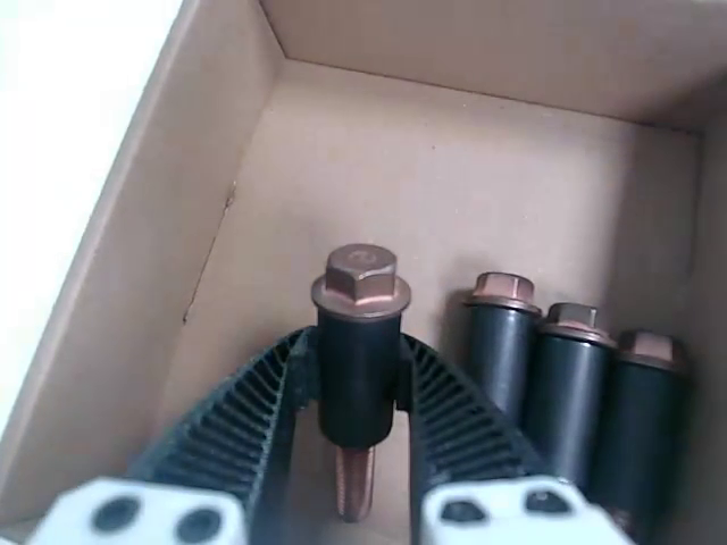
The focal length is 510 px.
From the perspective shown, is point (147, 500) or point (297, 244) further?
point (297, 244)

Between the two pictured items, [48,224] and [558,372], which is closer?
[558,372]

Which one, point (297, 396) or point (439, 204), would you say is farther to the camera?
point (439, 204)

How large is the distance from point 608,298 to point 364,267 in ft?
0.266

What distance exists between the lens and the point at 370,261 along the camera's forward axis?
0.367 feet

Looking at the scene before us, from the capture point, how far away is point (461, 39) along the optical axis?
14.9cm

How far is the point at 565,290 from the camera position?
15.2cm

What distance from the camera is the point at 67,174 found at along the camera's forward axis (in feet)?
0.598

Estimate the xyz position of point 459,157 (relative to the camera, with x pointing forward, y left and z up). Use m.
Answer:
(0.167, -0.028, 0.038)

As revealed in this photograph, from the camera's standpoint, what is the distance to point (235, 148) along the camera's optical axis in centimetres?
16.6

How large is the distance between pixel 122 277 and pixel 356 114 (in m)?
0.092

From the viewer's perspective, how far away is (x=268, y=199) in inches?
6.69

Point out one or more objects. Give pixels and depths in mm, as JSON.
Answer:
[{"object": "cardboard box", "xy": [138, 227], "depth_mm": 129}]

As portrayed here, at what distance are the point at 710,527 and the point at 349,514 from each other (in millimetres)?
83

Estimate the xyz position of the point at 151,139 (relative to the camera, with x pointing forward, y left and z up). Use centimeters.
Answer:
(12.6, 5.5, 3.3)

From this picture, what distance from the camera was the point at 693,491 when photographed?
114 millimetres

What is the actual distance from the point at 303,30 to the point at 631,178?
0.371 feet

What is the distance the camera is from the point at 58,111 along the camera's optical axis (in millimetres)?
190
